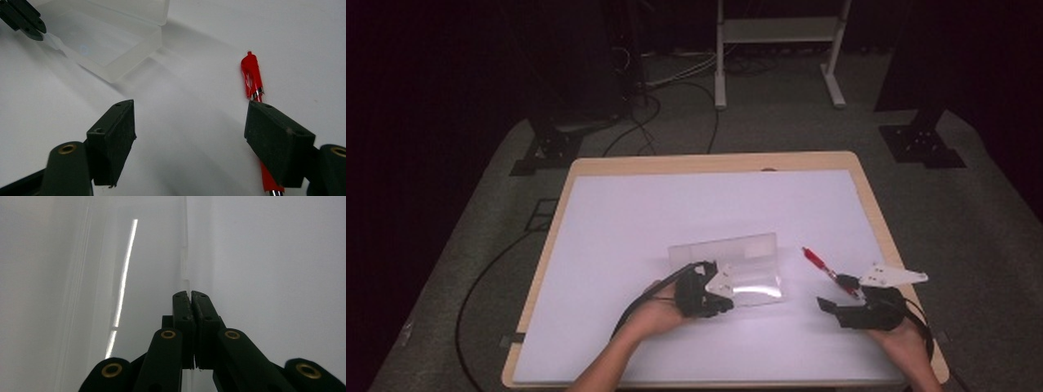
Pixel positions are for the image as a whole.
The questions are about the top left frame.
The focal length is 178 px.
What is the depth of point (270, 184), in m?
0.109
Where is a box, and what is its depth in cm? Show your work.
Pixel: (118, 37)
Opposite edges: (48, 41), (161, 41)
Apparent size = 161 − 48 = 113 px
True size ≈ 13.1 cm
Depth = focal length × true size / apparent size = 178 × 13.1 / 113 = 20.6 cm
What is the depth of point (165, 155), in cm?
12.9
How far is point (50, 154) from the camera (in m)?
0.061
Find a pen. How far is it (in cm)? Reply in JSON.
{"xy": [255, 87], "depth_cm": 15.3}
